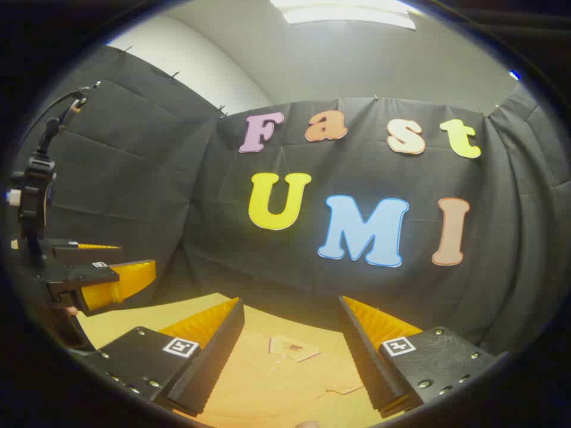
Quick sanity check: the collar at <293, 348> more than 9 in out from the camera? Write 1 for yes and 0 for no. 1
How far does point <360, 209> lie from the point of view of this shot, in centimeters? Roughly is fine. 73 cm
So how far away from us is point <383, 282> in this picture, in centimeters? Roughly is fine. 62 cm
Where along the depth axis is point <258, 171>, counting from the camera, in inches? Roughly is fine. 40 in
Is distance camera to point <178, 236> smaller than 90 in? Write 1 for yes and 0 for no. 1
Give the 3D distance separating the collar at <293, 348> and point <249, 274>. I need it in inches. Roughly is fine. 18 in
